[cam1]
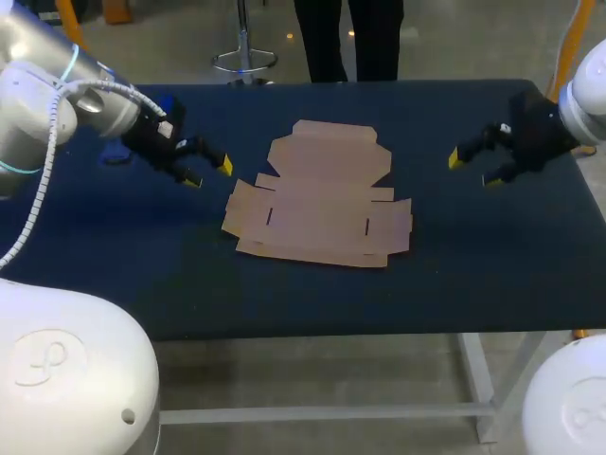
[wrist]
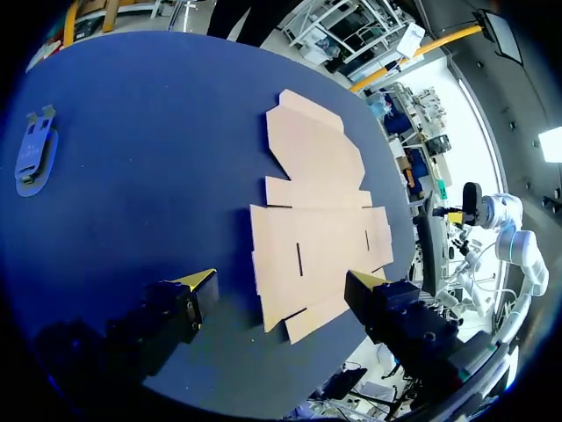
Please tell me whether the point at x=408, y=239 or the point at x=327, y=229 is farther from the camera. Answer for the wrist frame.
The point at x=408, y=239.
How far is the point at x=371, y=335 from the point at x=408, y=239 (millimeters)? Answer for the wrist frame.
Approximately 644 mm.
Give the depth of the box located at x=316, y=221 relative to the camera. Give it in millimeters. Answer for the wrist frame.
Approximately 268 mm.
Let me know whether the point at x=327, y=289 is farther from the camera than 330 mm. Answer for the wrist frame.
Nope.
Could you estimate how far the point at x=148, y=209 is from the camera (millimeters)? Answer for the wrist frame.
Approximately 142 mm.
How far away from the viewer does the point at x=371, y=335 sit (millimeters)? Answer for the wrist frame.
Approximately 65 mm.
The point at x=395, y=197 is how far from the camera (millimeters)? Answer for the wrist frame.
Approximately 536 mm.
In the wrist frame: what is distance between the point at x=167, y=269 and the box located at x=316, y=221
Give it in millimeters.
Approximately 205 mm.
